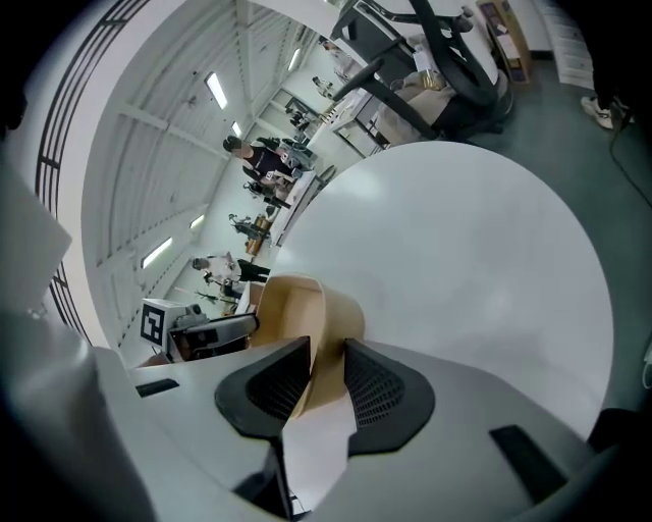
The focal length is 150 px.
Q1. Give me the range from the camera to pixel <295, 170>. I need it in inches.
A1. 50.6 in.

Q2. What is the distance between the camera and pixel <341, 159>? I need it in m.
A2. 2.705 m.

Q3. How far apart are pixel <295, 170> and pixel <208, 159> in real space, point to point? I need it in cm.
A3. 382.6 cm.

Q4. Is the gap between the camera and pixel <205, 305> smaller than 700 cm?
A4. Yes.

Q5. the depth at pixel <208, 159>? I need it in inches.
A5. 117.7 in.

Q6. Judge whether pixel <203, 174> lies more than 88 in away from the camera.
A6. Yes.

